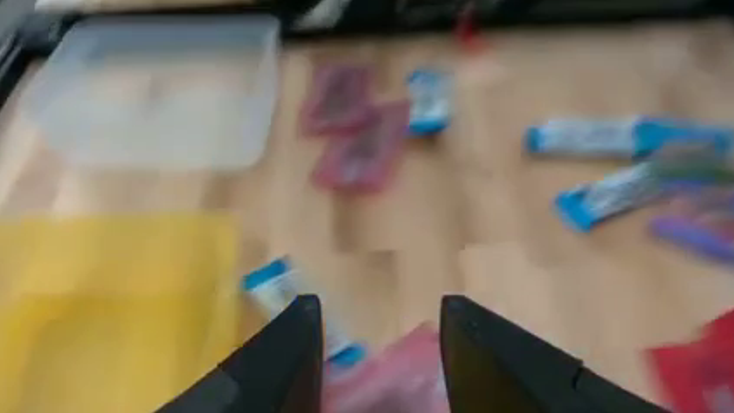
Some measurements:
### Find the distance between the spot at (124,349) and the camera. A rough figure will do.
0.33 m.

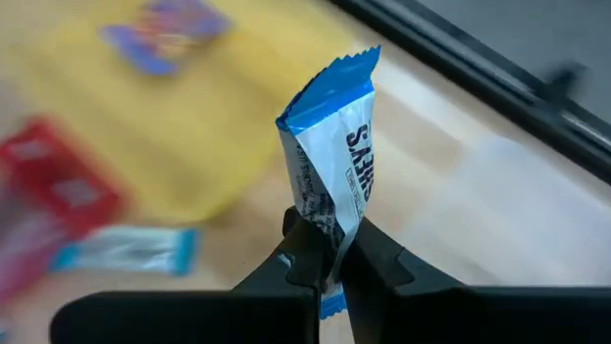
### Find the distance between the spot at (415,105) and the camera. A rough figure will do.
0.30 m.

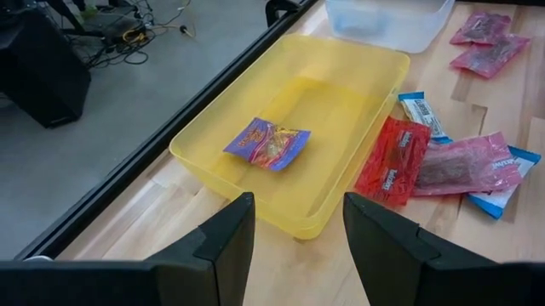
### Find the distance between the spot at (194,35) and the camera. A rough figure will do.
2.49 m.

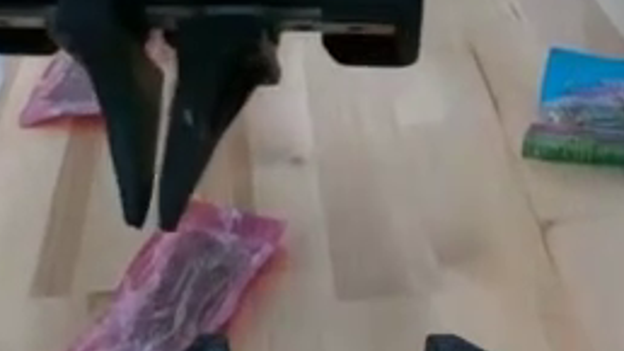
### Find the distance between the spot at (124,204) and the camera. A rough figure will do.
0.29 m.

